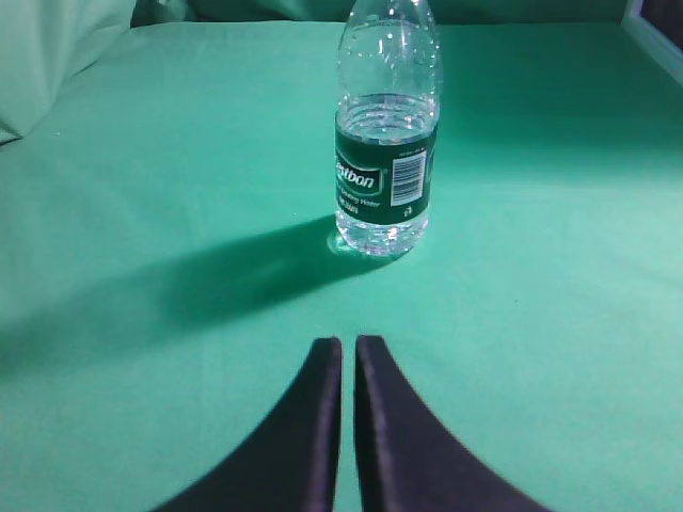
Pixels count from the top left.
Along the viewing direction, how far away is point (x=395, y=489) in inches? 2.6
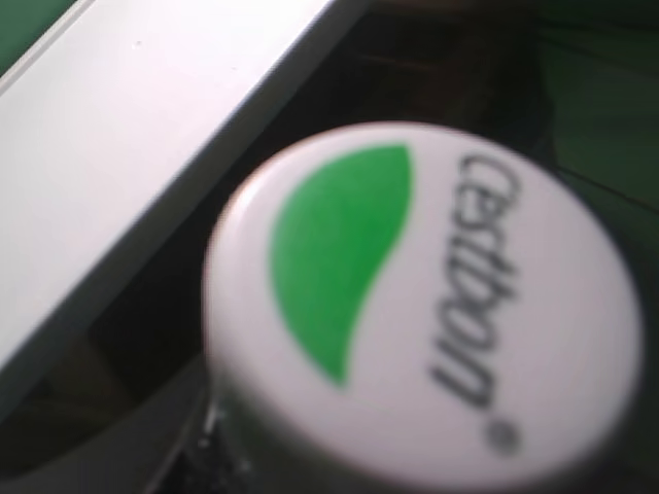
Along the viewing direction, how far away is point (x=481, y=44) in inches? 10.9
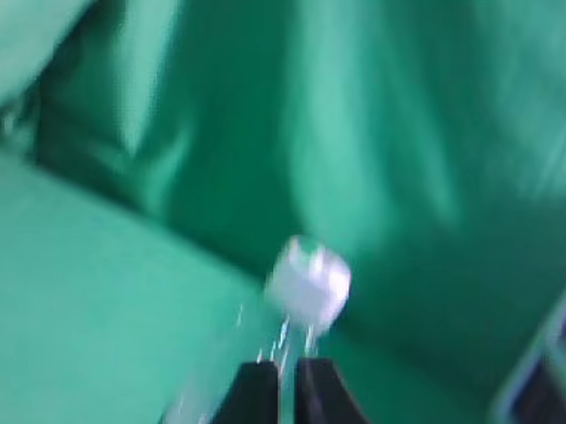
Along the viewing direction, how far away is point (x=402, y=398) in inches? 27.6
